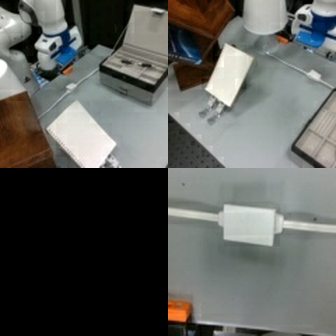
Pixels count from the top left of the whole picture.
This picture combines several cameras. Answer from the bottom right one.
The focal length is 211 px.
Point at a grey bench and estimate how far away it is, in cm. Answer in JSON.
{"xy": [252, 283], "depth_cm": 22.6}
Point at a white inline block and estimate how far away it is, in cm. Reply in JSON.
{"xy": [249, 224], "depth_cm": 17.7}
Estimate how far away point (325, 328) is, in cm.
24.4
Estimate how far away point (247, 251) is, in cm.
21.3
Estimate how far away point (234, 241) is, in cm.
20.9
